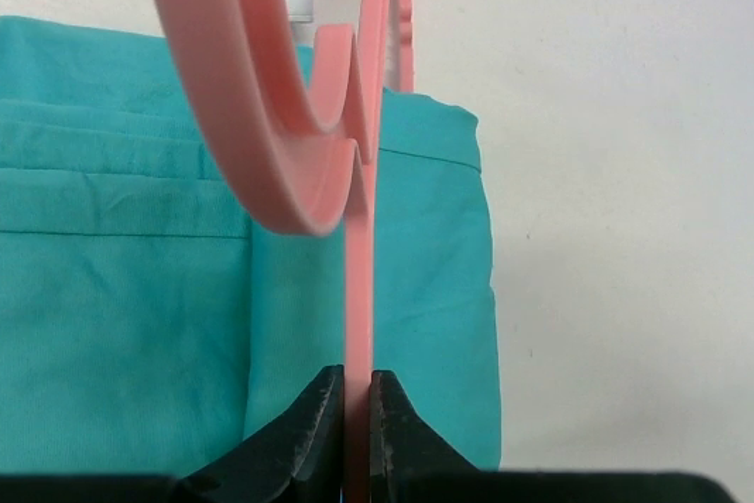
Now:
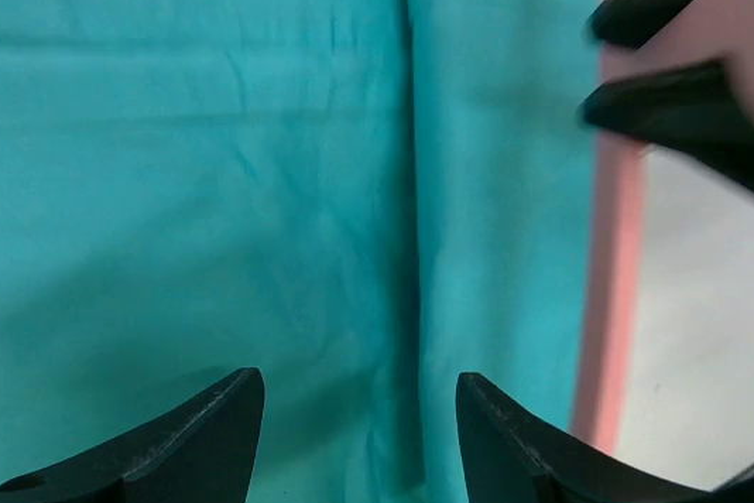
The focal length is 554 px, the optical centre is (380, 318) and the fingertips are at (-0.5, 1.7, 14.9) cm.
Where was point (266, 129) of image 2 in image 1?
[122, 248]
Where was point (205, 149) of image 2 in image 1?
[51, 259]
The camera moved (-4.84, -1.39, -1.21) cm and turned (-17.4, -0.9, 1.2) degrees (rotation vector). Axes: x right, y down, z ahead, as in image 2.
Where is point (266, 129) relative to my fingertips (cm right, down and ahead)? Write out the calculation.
In image 1: (122, 248)
Lens distortion: small
Without the rotation = (122, 248) rotated by (17.4, 0.9, -1.2) degrees = (107, 72)
Shift in x = 107 - 266 = -159 px
Pixels from centre = 107 - 380 = -273 px
Depth = (focal length × move right - pixels from centre × move ahead) / shift = (554 × (-4.84) - (-273) × (-1.21)) / (-159) = (-2681.36 - 330.33) / (-159) = -3011.69 / (-159) = 18.9 cm
Right of the camera = (x - centre x) × depth / focal length = (266 - 380) × 18.9 / 554 = -3.9 cm
Down from the camera = (y - centre y) × depth / focal length = (129 - 318) × 18.9 / 554 = -6.4 cm
Offset = (right, down, depth) - fingertips = (-3.9, -6.4, 18.9) - (-0.5, 1.7, 14.9) = (-3.4, -8.1, 4.0) cm
Would the fingertips close on that exact spot? no
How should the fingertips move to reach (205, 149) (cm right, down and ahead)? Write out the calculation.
In image 1: (51, 259)
Lens distortion: small
Without the rotation = (51, 259) rotated by (17.4, 0.9, -1.2) degrees = (33, 87)
Shift in x = 33 - 205 = -172 px
Pixels from centre = 33 - 380 = -347 px
Depth = (focal length × move right - pixels from centre × move ahead) / shift = (554 × (-4.84) - (-347) × (-1.21)) / (-172) = (-2681.36 - 419.87) / (-172) = -3101.23 / (-172) = 18.0 cm
Right of the camera = (x - centre x) × depth / focal length = (205 - 380) × 18.0 / 554 = -5.7 cm
Down from the camera = (y - centre y) × depth / focal length = (149 - 318) × 18.0 / 554 = -5.5 cm
Offset = (right, down, depth) - fingertips = (-5.7, -5.5, 18.0) - (-0.5, 1.7, 14.9) = (-5.2, -7.2, 3.1) cm
Would the fingertips close on that exact spot? no
